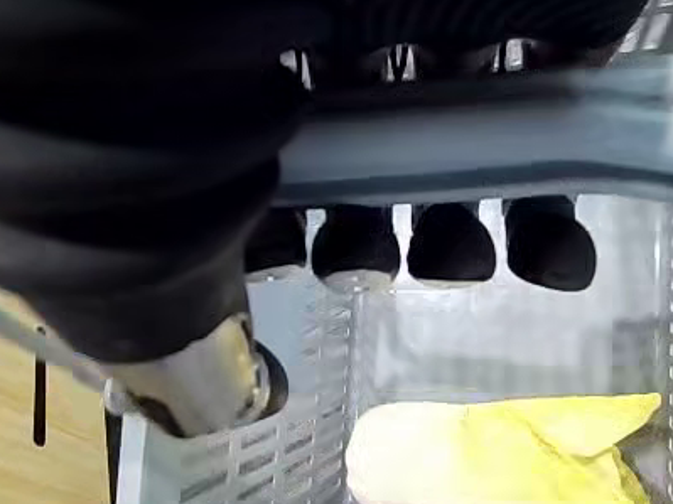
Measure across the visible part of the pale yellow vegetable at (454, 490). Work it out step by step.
Physical span: about 17.0 cm
Edge pixels: (351, 489), (643, 492)
Apparent span = sqrt((643 - 351)^2 + (492 - 489)^2) = 292 px
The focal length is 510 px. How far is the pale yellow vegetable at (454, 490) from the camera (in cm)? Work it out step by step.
Distance from the camera = focal length * physical span / apparent span = 510 * 17.0 / 292 = 29.7 cm
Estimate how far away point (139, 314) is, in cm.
6.2
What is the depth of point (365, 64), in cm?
7.0
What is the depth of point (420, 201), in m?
0.073
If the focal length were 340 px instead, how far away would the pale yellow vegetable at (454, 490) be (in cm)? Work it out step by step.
Distance from the camera = focal length * physical span / apparent span = 340 * 17.0 / 292 = 19.8 cm
